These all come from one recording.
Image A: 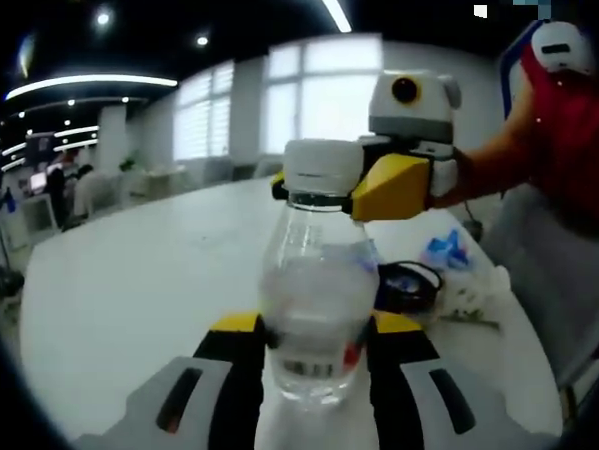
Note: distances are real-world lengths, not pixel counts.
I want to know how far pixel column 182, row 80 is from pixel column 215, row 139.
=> Approx. 1.93 m
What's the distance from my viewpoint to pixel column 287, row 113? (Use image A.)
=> Approx. 2.62 m
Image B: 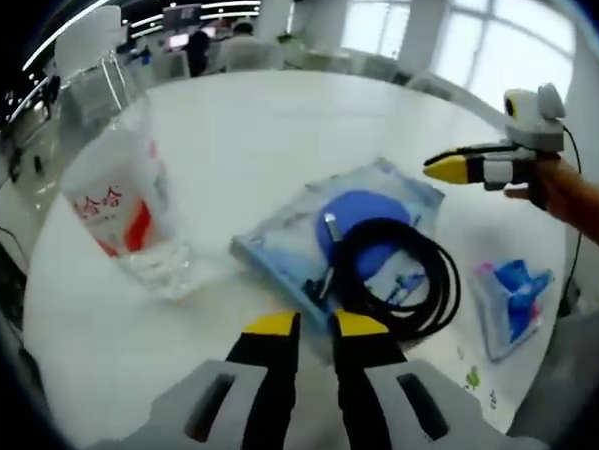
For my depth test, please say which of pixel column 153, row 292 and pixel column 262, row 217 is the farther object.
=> Pixel column 262, row 217
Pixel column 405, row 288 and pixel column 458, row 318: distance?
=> Approx. 0.07 m
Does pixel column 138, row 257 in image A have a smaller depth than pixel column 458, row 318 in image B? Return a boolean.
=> False
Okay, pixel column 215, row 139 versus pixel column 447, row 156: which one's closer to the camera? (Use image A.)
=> Pixel column 447, row 156
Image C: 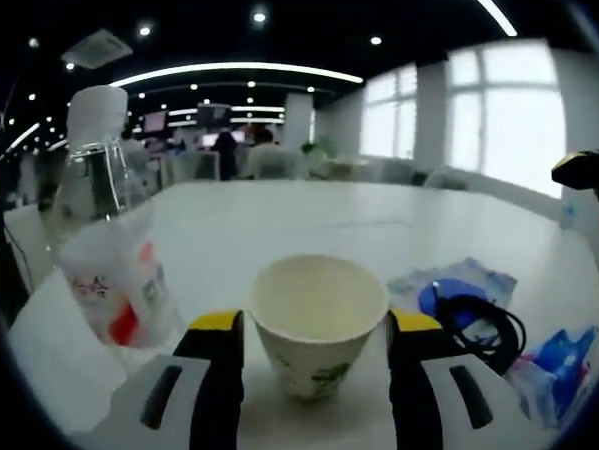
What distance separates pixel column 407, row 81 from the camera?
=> Approx. 2.64 m
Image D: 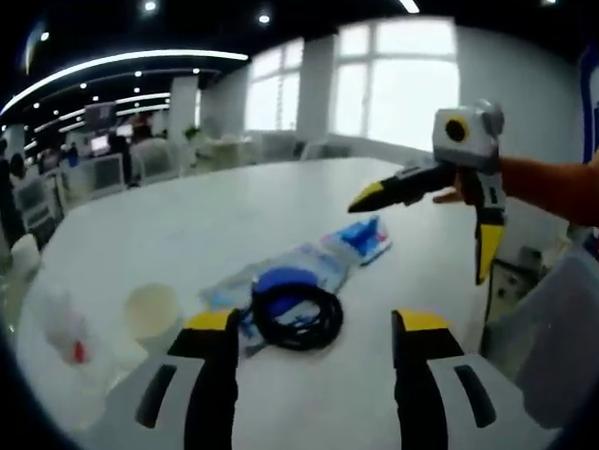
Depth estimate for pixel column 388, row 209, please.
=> Approx. 0.64 m
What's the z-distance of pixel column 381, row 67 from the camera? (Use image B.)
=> Approx. 1.85 m
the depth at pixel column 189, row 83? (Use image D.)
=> Approx. 4.06 m
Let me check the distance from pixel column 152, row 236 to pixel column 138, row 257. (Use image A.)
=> Approx. 0.12 m
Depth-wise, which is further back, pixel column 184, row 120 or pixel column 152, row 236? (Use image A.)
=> Pixel column 184, row 120
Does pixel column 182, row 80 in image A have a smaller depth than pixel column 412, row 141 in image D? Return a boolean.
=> False
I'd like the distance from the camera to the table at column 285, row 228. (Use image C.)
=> Approx. 0.40 m
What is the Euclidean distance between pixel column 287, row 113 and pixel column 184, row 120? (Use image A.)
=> Approx. 2.34 m
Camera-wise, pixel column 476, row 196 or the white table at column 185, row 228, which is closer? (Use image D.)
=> Pixel column 476, row 196
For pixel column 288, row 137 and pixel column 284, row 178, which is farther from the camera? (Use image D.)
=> Pixel column 288, row 137
